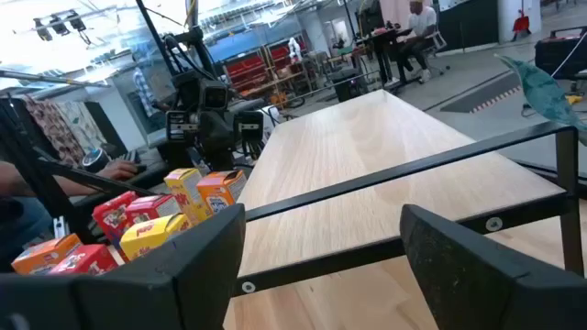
Prompt: Along the gripper's pointing direction, would the red box at pixel column 149, row 207 lie beyond a 150 mm advance? Return JSON.
Response: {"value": true}

Prompt: To get my fingers lined up with the red box at pixel column 149, row 207, which way and how far do I move sideways, in millimeters? Return JSON. Use signs: + is left.
Response: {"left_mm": 240}

